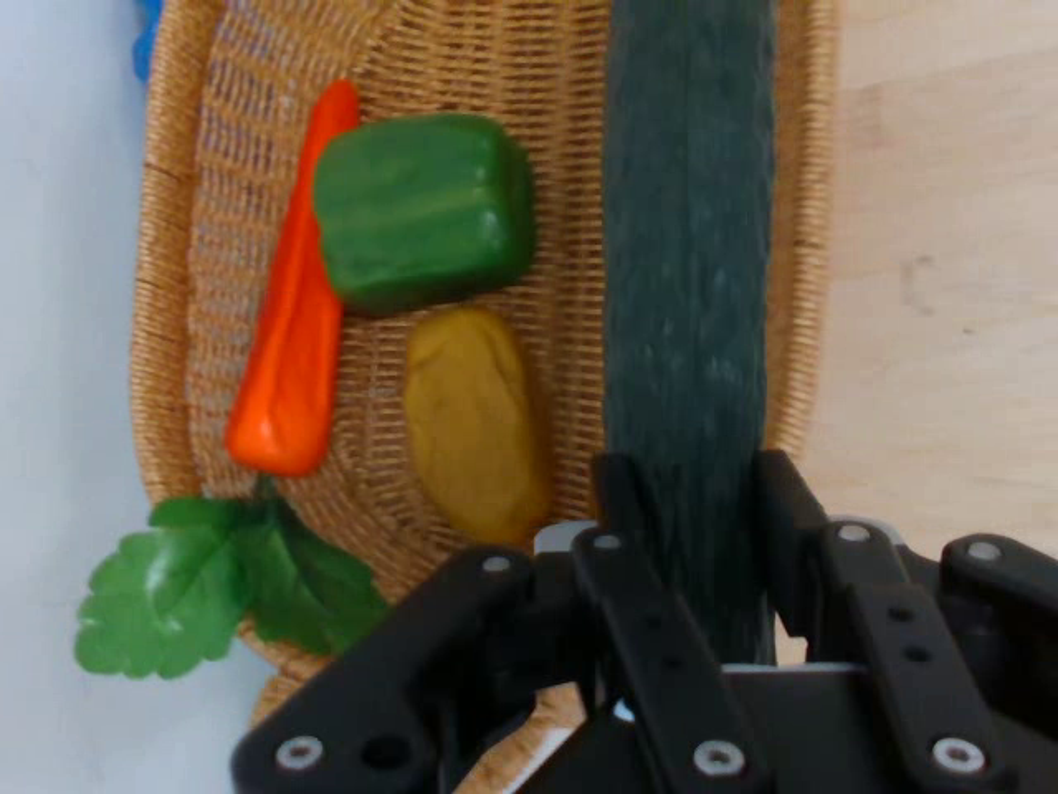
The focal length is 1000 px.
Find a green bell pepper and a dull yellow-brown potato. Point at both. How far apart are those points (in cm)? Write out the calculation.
Green bell pepper: pixel (420, 197), depth ~ 36.7 cm
Dull yellow-brown potato: pixel (475, 417), depth ~ 35.8 cm
Difference in the image plane ~ 8.3 cm
Depth difference = 36.7 - 35.8 = 0.9 cm
Distance = sqrt(difference in the image plane**2 + depth difference**2) = sqrt(8.3**2 + 0.9**2) = 8.3 cm
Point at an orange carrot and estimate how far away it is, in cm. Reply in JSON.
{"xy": [276, 434], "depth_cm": 38.4}
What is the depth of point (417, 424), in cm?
36.7
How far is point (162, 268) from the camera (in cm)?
39.9
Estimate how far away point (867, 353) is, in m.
0.370
